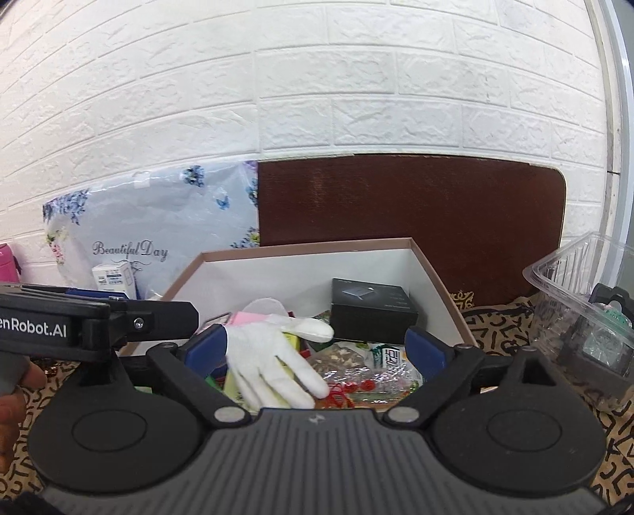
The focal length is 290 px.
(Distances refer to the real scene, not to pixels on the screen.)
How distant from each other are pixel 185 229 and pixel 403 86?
15.20 inches

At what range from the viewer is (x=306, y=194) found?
390 millimetres

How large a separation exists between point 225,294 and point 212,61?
0.36 meters

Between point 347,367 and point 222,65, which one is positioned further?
point 222,65

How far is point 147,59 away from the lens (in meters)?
0.34

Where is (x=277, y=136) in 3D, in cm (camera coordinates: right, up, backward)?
(-5.9, 17.5, -39.5)

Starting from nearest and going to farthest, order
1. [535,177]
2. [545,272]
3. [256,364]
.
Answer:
1. [256,364]
2. [545,272]
3. [535,177]

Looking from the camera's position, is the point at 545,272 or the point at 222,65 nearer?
the point at 545,272

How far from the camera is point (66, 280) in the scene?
0.47 metres

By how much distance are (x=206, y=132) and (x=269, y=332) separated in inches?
12.06

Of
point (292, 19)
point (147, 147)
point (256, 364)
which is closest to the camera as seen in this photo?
point (256, 364)

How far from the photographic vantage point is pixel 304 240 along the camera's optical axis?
1.353ft

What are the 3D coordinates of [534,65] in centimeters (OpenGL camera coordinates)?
(37.8, 33.9, -32.7)

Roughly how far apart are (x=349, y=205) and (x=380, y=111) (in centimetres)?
14.8

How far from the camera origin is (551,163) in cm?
39.0

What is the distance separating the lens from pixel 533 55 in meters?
0.32

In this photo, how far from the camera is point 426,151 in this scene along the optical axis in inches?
15.69

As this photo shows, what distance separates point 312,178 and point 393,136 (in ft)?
0.45

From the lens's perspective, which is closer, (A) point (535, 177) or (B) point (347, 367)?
(B) point (347, 367)

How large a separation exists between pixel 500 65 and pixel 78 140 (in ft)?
2.46

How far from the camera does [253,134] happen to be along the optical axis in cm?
39.3

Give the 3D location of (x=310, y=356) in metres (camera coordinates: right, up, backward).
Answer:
(-0.009, -0.107, -0.316)

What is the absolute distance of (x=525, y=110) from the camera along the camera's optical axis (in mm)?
361
